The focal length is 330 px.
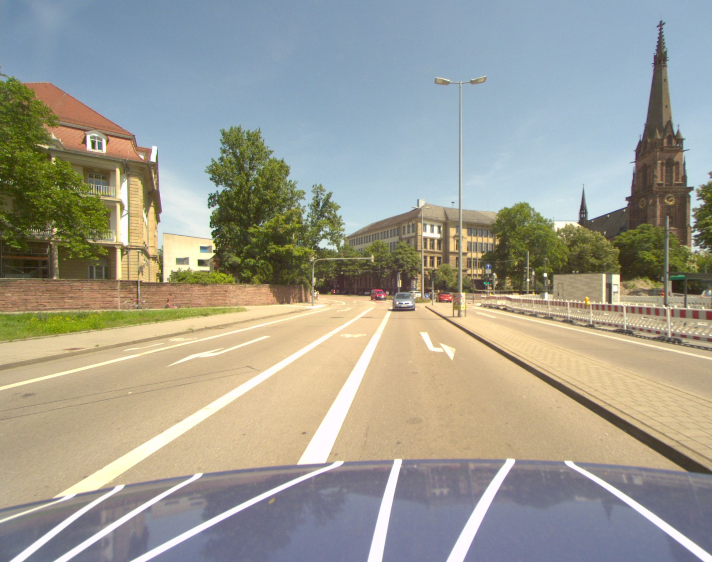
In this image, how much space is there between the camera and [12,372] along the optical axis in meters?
8.46

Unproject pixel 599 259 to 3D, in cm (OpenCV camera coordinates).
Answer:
(5037, -444, 6260)

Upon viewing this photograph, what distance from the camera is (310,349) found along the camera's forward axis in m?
10.0

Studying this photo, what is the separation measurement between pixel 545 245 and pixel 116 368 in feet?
236

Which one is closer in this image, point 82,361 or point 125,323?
point 82,361

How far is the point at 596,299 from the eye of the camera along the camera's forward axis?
851 inches

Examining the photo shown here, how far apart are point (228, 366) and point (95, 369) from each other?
10.1ft

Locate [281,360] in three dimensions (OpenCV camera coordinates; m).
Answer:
(-1.82, 2.01, 8.67)

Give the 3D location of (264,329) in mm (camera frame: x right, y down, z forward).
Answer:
(-4094, 2290, 16069)

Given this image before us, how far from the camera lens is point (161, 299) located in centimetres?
2996

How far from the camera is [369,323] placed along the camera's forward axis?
57.3ft

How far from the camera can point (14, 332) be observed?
13.5 meters

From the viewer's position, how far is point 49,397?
252 inches

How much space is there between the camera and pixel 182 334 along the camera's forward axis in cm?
1427

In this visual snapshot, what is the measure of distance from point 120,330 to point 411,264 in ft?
203

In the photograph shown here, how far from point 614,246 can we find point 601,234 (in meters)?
4.06

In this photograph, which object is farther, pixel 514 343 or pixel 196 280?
pixel 196 280

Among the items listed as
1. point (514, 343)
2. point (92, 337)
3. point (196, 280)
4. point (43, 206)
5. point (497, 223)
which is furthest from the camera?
point (497, 223)

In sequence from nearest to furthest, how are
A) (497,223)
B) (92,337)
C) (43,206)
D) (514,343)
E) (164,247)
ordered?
(514,343) → (92,337) → (43,206) → (497,223) → (164,247)

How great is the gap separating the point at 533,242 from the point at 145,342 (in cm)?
6869

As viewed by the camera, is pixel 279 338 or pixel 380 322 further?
pixel 380 322

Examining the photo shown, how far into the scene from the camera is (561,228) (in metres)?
69.3

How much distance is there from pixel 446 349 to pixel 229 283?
2949 cm
